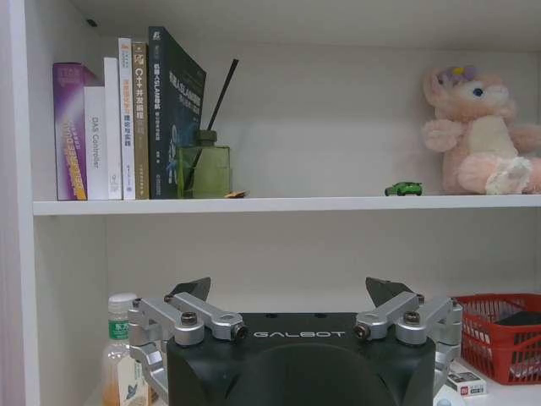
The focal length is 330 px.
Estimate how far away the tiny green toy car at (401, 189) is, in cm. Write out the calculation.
Real size ~ 6.8 cm
Opposite edges: (385, 189), (422, 189)
Apparent size = 422 - 385 = 37 px
Distance = focal length * real size / apparent size = 330 * 6.8 / 37 = 60.6 cm
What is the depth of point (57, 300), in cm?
48.5
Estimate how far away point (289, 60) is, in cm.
69.5
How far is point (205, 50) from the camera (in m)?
0.677
